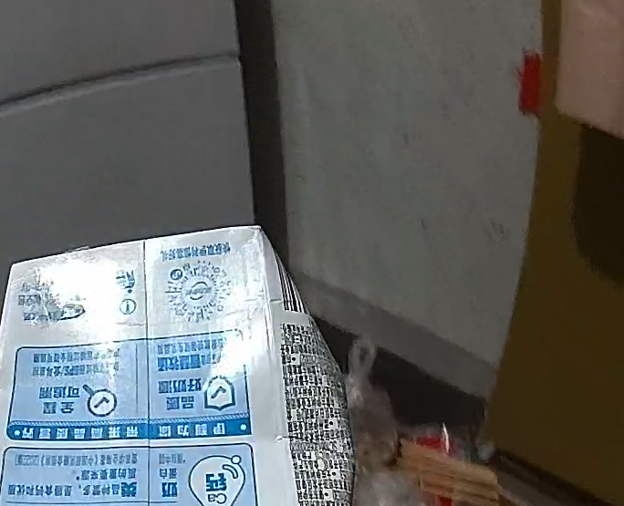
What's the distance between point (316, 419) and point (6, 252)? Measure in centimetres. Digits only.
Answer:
58.5
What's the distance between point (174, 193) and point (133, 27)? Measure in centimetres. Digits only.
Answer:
24.1
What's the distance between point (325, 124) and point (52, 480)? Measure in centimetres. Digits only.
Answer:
82.5
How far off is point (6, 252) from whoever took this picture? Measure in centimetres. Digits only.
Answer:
58.1
